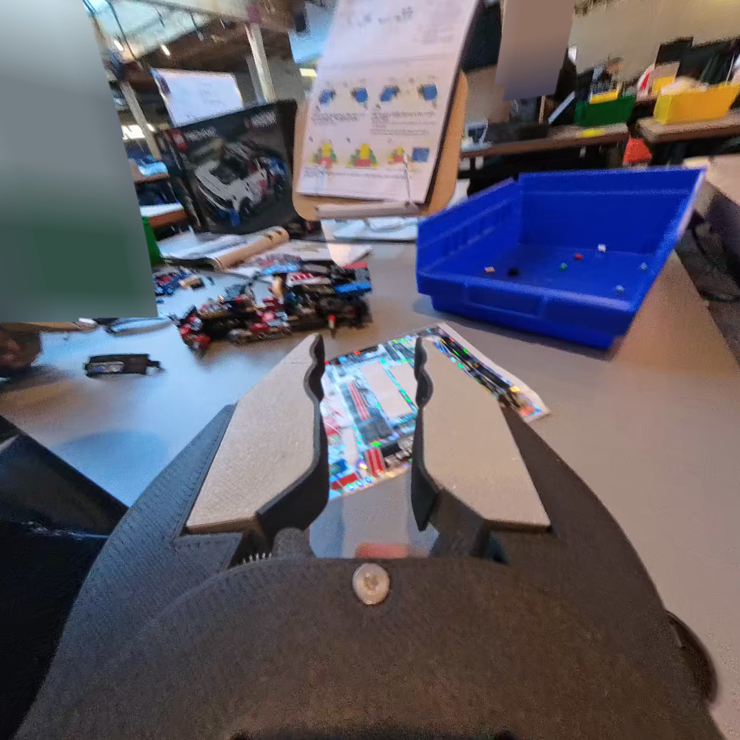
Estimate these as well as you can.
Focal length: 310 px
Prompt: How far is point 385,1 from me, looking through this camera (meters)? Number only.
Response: 0.571

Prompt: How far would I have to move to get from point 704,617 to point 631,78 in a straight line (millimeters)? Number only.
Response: 6307

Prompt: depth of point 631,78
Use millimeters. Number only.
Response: 3974

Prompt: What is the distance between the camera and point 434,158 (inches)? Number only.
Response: 21.4

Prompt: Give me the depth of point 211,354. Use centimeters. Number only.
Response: 37.1

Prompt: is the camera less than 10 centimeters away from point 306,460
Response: yes

